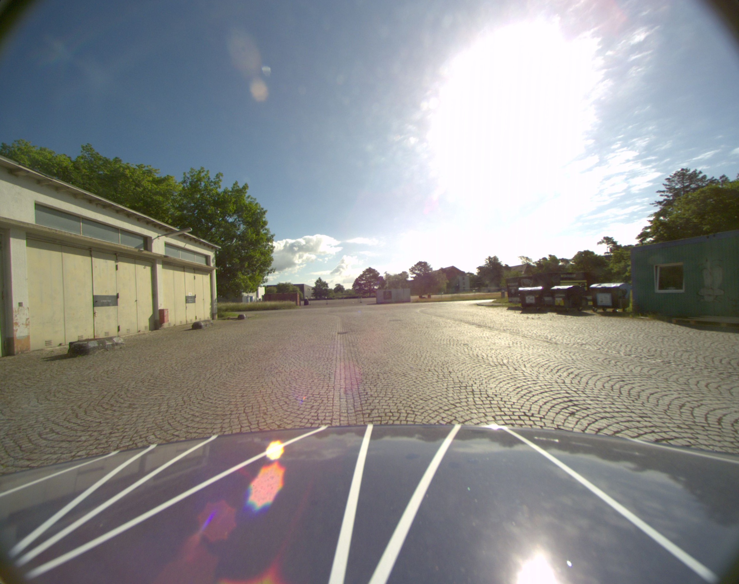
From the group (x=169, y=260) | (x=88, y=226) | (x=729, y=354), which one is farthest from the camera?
(x=169, y=260)

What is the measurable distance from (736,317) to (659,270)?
2797mm

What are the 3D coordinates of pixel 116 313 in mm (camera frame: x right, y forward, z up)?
(-10980, 11203, -795)

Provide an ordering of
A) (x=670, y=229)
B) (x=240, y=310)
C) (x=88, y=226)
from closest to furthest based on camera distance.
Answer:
(x=88, y=226) < (x=670, y=229) < (x=240, y=310)

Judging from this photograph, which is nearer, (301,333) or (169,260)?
(301,333)

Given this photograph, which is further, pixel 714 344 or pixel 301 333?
pixel 301 333

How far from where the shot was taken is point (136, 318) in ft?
40.3

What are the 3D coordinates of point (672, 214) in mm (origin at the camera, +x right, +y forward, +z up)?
(33593, 28939, 8910)

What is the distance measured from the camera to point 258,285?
24.9 m

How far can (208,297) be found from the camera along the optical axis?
62.2 ft

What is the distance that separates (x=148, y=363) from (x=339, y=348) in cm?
524

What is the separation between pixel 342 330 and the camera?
13131 mm

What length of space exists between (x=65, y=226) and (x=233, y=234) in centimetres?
1848

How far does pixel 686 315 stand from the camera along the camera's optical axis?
9902mm

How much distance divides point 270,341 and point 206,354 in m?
2.35

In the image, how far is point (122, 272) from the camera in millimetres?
11615

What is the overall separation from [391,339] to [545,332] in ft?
18.6

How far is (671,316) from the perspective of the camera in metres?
10.3

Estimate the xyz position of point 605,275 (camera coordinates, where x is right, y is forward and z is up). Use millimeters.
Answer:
(59814, 66224, 4935)

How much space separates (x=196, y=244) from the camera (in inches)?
684

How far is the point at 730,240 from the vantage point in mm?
8710

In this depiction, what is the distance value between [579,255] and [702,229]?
60.1m
